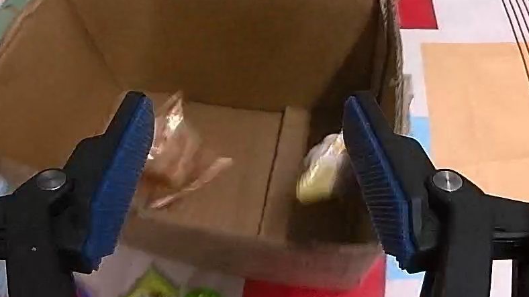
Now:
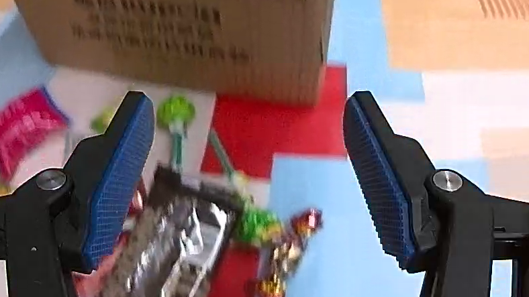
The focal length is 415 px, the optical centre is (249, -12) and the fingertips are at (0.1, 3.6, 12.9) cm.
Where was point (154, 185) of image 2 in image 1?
out of view
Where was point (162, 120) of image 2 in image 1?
out of view
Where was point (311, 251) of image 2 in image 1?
out of view
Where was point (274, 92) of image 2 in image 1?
[309, 274]
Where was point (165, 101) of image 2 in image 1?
out of view
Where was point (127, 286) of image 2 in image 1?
out of view
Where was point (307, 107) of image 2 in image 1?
[343, 291]
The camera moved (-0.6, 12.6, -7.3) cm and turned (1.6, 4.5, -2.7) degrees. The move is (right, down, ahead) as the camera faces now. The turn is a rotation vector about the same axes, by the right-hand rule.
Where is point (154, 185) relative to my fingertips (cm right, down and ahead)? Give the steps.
Same point in image 1: out of view, so can't triangulate
Depth ~ 22.3 cm
Right of the camera ~ -5.6 cm
Down from the camera ~ 11.8 cm
Offset = (right, down, depth) - fingertips = (-5.6, 11.8, 22.3) - (0.1, 3.6, 12.9) = (-5.7, 8.2, 9.4) cm
Is that point where the fingertips would close? no
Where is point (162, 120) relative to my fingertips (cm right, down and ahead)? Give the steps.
Same point in image 1: out of view, so can't triangulate
Depth ~ 26.9 cm
Right of the camera ~ -5.9 cm
Down from the camera ~ 9.0 cm
Offset = (right, down, depth) - fingertips = (-5.9, 9.0, 26.9) - (0.1, 3.6, 12.9) = (-6.0, 5.4, 14.0) cm
Is that point where the fingertips would close? no
